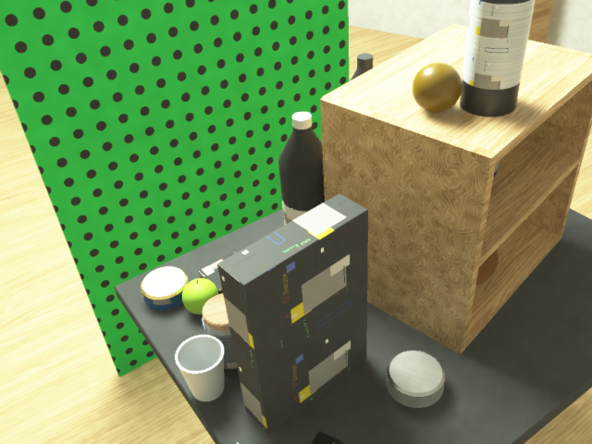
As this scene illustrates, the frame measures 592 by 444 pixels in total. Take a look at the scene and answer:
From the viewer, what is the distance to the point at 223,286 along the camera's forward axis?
0.727 metres

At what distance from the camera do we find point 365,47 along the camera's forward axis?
3562 mm

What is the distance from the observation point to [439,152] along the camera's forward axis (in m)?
0.775

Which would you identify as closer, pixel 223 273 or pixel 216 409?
pixel 223 273

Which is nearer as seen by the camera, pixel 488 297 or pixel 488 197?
pixel 488 197

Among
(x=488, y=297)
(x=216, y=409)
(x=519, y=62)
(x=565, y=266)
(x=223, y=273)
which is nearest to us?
(x=223, y=273)

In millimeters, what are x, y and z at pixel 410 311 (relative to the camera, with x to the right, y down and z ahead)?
(187, 146, 979)

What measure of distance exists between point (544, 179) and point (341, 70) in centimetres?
81.7

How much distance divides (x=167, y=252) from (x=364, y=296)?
87.1cm

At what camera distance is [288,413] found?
866mm

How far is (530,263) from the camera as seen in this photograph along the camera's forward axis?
3.539 feet

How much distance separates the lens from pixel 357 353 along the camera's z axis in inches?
36.47

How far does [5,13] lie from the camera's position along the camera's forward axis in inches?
43.94

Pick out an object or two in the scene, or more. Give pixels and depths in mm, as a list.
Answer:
- ball (437,87): 781 mm
- box (299,308): 768 mm

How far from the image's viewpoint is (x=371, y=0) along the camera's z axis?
12.099ft

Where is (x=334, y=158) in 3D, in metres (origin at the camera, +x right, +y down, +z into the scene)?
(0.059, -0.098, 0.923)

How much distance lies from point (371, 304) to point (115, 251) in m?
0.756

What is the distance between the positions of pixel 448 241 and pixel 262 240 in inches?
10.89
